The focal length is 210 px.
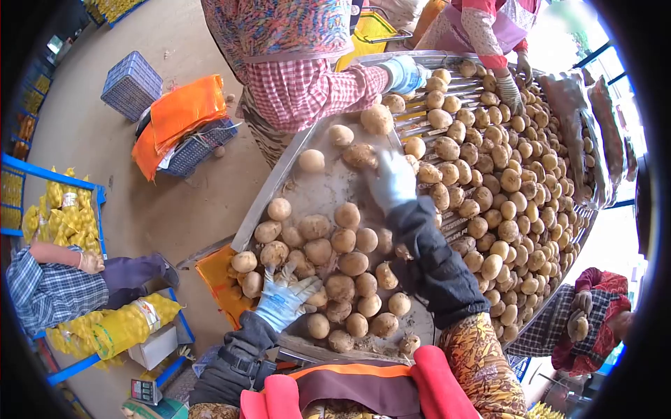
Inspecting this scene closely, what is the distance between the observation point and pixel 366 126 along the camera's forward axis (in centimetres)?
46.0

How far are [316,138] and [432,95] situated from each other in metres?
0.33

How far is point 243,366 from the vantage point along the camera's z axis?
27.8cm

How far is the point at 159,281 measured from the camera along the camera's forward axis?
101.3 centimetres

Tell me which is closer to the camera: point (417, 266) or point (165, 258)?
point (417, 266)

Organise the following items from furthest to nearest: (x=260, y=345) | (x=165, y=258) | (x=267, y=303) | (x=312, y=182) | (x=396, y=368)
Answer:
1. (x=165, y=258)
2. (x=312, y=182)
3. (x=267, y=303)
4. (x=260, y=345)
5. (x=396, y=368)

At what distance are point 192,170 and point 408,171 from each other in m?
1.32

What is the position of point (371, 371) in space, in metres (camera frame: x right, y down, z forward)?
(0.064, 0.234, 0.233)

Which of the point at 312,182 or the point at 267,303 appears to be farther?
the point at 312,182

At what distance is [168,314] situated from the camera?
912mm

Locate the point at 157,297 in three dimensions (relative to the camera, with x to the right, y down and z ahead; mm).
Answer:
(-1073, 578, 957)

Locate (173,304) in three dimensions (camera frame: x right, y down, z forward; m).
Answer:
(-0.959, 0.612, 0.988)

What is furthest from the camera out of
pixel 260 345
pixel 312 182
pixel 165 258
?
pixel 165 258

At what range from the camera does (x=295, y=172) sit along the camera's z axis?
48.2 centimetres

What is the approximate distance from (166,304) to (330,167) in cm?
128.8

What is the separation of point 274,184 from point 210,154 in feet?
3.49

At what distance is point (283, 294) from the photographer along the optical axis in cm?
39.3

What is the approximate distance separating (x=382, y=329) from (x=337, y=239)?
0.23 metres

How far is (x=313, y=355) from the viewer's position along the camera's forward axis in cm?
40.2

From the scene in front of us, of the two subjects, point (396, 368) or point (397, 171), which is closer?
point (396, 368)

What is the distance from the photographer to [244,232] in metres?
0.43

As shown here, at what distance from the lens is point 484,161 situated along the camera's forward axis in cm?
45.4

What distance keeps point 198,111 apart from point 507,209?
1338 mm
